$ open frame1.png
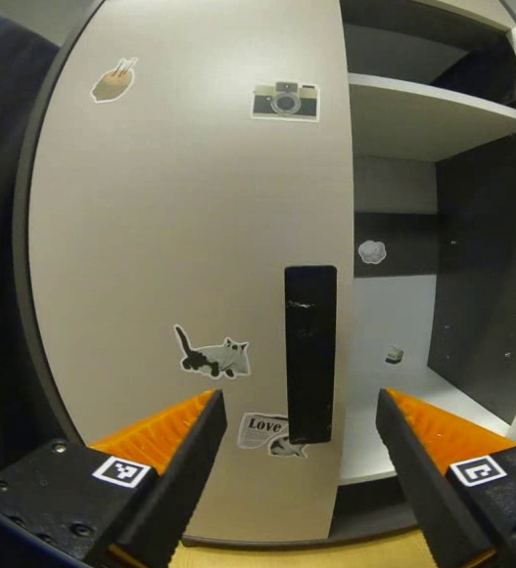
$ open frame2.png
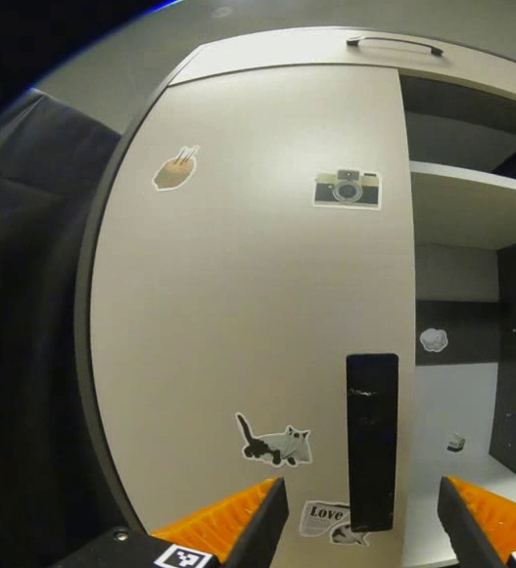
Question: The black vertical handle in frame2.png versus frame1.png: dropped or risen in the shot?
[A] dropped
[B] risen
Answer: A

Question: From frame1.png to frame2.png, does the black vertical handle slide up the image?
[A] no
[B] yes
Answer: A

